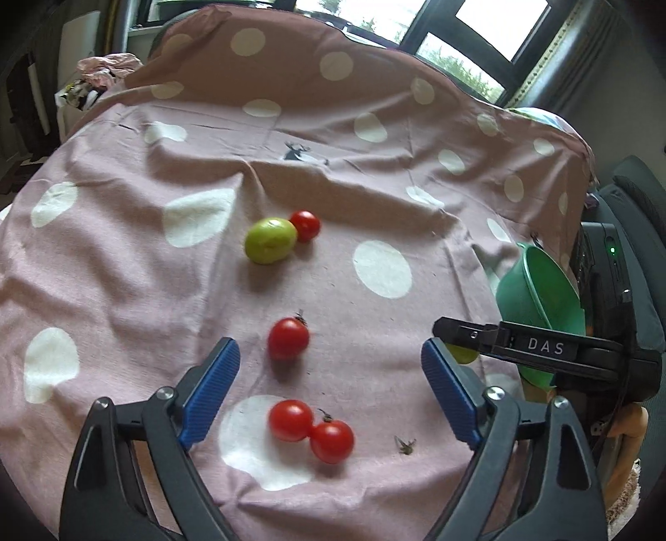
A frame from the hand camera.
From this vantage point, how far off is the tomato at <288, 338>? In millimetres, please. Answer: 157
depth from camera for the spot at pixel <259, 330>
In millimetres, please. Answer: 174
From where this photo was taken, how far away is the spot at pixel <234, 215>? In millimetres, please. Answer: 197
